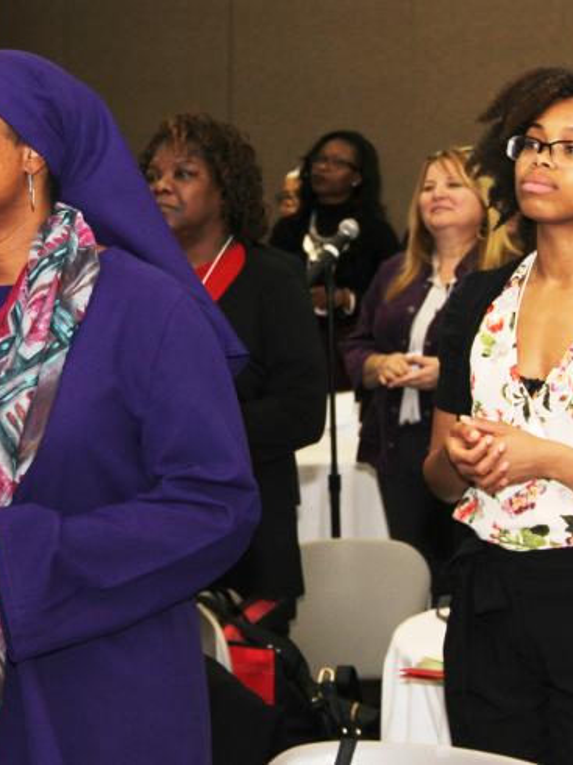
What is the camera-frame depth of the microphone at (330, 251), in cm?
566.2
